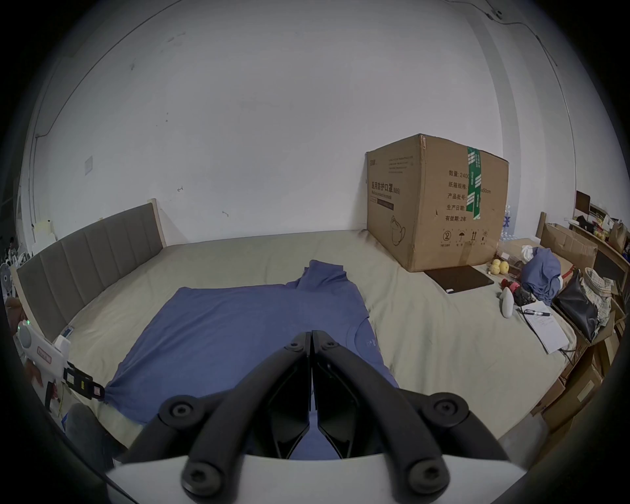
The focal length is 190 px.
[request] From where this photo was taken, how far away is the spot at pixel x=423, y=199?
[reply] 535 mm.
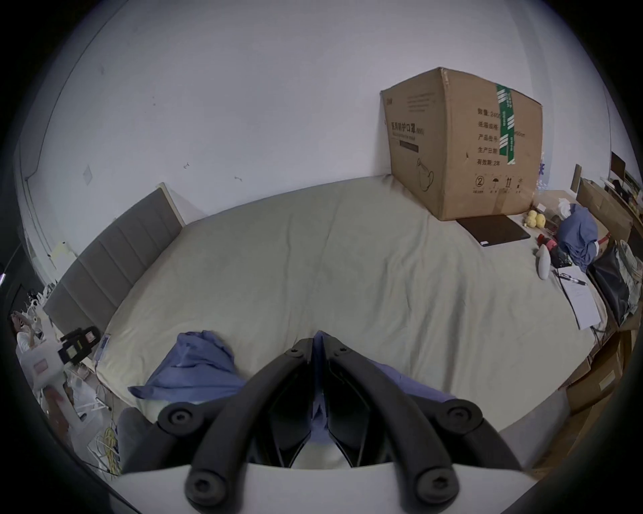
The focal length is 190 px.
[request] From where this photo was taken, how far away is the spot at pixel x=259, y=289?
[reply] 481 mm.
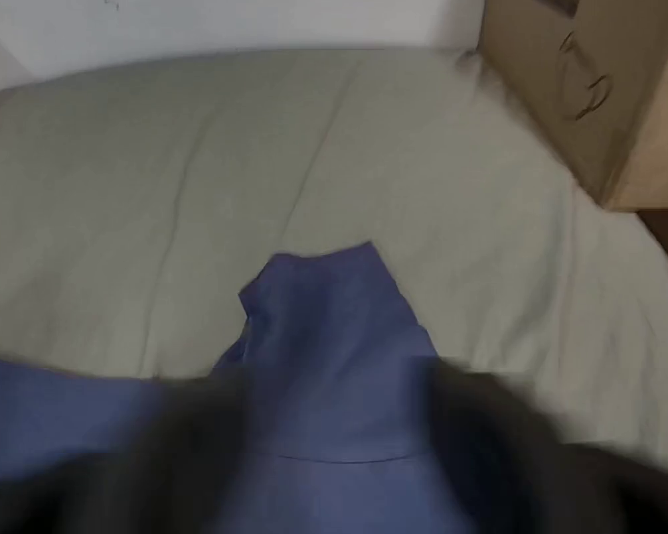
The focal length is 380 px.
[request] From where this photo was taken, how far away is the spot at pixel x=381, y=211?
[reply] 400 mm.
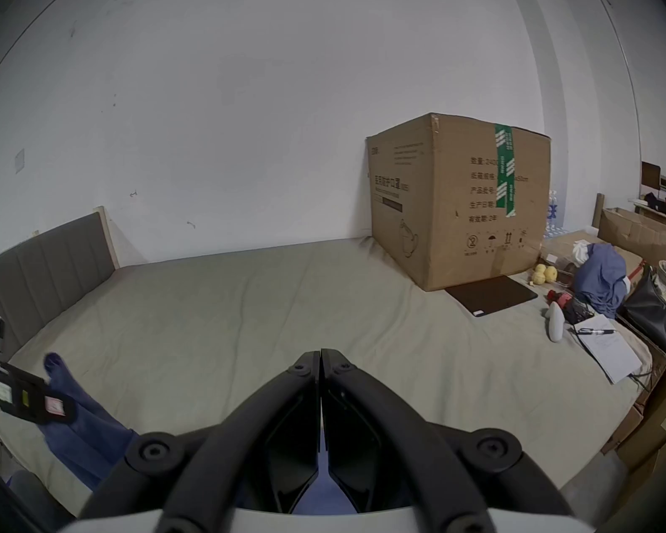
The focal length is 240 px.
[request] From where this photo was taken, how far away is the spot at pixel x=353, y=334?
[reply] 518 mm.
